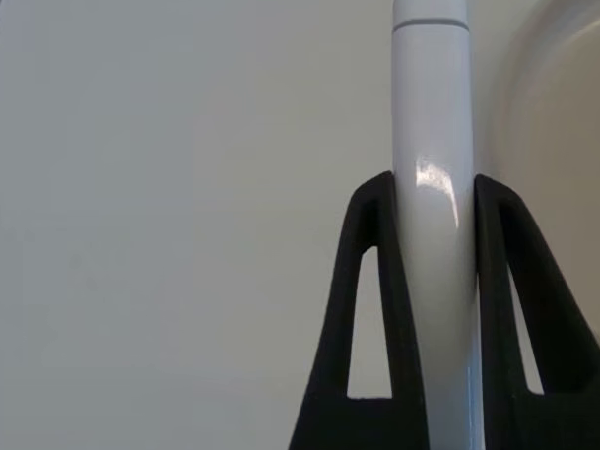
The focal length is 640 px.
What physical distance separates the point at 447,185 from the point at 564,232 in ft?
0.48

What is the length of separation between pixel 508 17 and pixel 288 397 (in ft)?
0.67

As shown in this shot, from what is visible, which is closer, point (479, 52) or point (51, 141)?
point (479, 52)

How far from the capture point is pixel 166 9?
1.143ft

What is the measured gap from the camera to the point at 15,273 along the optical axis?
0.983ft

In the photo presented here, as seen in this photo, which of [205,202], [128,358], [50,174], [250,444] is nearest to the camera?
[250,444]

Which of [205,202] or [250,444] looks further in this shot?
[205,202]

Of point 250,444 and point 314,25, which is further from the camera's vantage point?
point 314,25

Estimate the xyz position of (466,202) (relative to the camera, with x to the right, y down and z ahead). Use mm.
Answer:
(30, -4, 112)

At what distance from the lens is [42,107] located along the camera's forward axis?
0.34 m

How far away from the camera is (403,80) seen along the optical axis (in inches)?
4.68

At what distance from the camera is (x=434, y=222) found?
0.365 feet

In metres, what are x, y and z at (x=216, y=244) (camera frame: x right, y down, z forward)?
(-0.035, 0.009, 0.282)

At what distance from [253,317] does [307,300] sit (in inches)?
0.91

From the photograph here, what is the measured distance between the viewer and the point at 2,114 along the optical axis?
0.34 metres

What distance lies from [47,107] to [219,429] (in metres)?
0.19

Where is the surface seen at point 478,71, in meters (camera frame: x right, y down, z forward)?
(0.083, -0.072, 0.287)

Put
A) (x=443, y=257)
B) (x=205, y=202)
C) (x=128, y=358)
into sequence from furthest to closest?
(x=205, y=202) → (x=128, y=358) → (x=443, y=257)

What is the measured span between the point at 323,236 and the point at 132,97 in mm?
127

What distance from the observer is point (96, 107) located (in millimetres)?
330

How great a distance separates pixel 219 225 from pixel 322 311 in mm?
63

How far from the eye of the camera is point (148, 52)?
1.110 ft

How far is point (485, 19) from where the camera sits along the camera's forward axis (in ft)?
0.98
